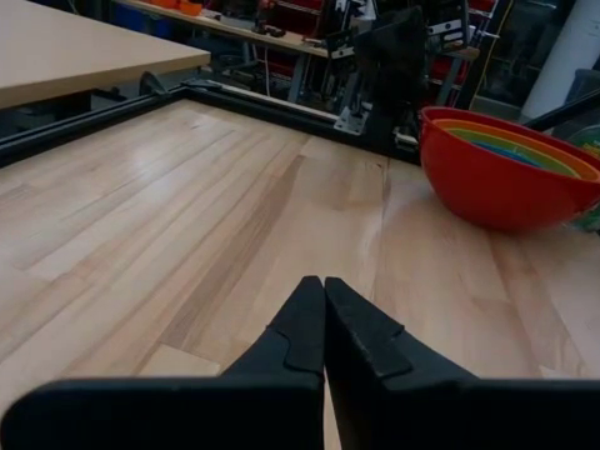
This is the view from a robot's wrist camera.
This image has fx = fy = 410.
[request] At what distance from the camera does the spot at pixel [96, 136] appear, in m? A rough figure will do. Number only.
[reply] 0.52
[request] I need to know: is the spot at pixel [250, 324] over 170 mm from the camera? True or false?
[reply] True.
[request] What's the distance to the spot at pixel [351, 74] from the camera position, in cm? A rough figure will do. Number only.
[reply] 58
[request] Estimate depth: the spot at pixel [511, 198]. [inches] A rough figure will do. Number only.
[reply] 18
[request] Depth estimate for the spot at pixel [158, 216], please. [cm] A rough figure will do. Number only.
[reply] 39
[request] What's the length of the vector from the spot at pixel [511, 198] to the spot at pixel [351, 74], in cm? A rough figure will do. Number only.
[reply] 28
